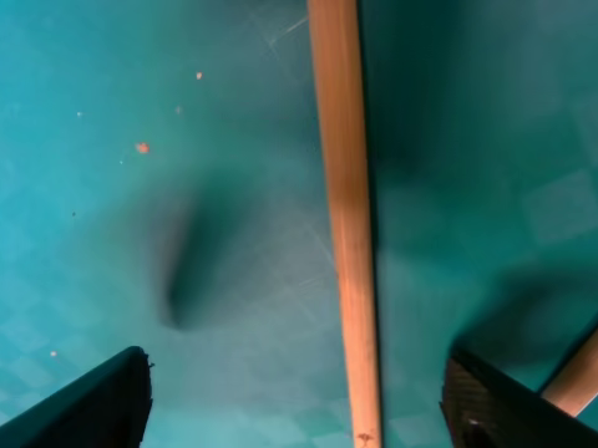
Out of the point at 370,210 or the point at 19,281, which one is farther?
the point at 19,281

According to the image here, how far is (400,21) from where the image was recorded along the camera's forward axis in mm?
64

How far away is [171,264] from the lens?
9.6 centimetres

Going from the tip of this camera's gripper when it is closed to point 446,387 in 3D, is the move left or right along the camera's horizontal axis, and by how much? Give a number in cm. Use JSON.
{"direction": "right", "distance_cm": 3.6}

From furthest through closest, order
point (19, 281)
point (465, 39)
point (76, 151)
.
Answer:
point (19, 281)
point (76, 151)
point (465, 39)

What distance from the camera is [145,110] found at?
7.8 centimetres

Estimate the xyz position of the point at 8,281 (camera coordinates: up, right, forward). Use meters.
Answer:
(-0.016, -0.079, 0.108)

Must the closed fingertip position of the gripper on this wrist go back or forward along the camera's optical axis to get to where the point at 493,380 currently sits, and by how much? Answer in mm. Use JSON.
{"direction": "back", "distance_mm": 19}

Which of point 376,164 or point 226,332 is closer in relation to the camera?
point 376,164

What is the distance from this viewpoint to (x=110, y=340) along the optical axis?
0.371ft

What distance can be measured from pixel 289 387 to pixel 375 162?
68mm

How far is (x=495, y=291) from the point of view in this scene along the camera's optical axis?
0.085 meters

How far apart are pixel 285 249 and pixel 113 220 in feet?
0.132

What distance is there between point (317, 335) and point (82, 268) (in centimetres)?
6.1

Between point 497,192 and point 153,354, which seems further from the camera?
point 153,354

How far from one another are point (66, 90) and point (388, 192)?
0.066 m

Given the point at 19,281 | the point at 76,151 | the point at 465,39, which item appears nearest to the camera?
the point at 465,39

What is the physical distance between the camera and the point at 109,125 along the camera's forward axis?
0.265 ft

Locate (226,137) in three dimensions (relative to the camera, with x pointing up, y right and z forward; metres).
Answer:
(0.017, -0.014, 0.078)

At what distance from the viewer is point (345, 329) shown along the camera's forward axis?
0.313ft

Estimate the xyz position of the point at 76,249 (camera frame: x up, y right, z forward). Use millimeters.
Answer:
(-6, -55, 99)

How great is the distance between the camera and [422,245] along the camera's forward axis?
8.3cm

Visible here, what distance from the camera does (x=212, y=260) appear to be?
0.093 meters

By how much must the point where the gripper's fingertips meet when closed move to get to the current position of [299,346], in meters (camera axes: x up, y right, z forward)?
(0.003, 0.001, 0.007)

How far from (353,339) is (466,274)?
30 mm

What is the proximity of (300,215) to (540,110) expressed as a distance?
0.047 m

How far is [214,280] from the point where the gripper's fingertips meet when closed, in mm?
28
